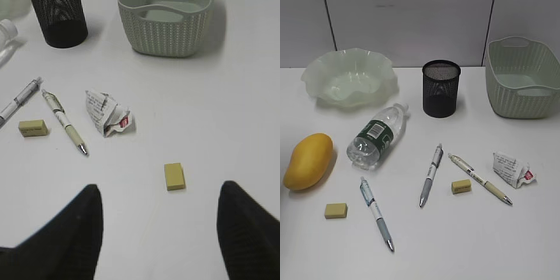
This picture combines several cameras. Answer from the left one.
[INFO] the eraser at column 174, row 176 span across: 2 centimetres
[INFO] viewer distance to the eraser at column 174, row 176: 38 centimetres
